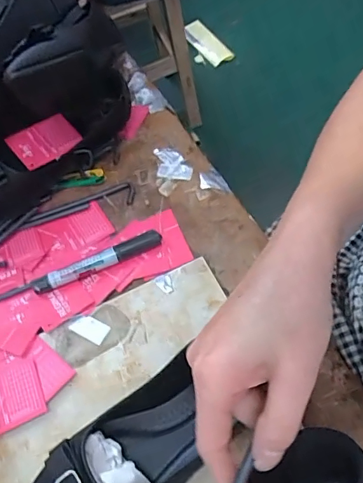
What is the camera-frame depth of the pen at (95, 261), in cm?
46.9
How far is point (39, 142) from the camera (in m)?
0.51
